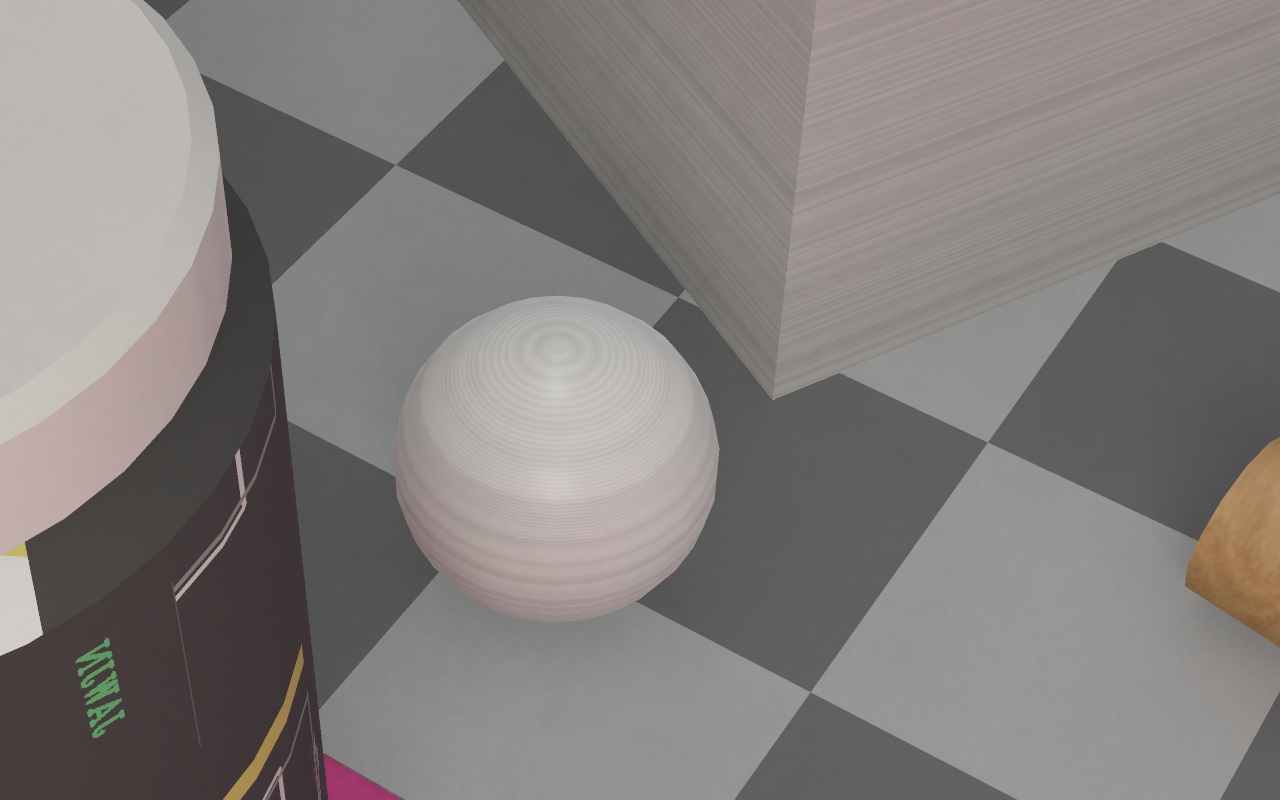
Estimate the distance between the camera and the ball at (556,459).
Answer:
0.307 m
Estimate the distance between the camera and point (231,470).
Answer:
0.199 m
Estimate the distance between the camera and point (894,46).
Answer:
0.324 m
Estimate the distance between the camera and point (219,357).
Answer:
0.201 m
Estimate the distance between the camera and point (168,121).
Answer:
0.195 m
Estimate the distance between the camera and point (772,509).
Answer:
0.351 m
Give me the direct distance from point (772,509) to the ball at (556,459).
Answer:
0.054 m
In this image, is point (812,465) over 0.15 m away from the camera? (Y/N)
Answer:
Y
